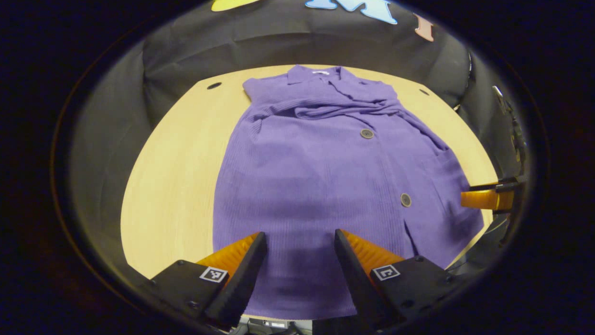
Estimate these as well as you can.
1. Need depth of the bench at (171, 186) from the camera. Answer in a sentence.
I'd say 18.7 centimeters.
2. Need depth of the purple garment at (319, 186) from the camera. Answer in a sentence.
I'd say 17.5 centimeters.
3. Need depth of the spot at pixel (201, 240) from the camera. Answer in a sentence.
I'd say 14.2 centimeters.
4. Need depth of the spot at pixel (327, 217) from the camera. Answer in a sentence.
I'd say 15.6 centimeters.
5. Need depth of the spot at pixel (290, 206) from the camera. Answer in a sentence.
I'd say 16.1 centimeters.
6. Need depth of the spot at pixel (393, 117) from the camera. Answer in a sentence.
I'd say 26.3 centimeters.
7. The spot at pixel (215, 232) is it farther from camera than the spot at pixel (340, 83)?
No
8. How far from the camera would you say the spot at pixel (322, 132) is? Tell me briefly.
About 22.7 centimeters from the camera.
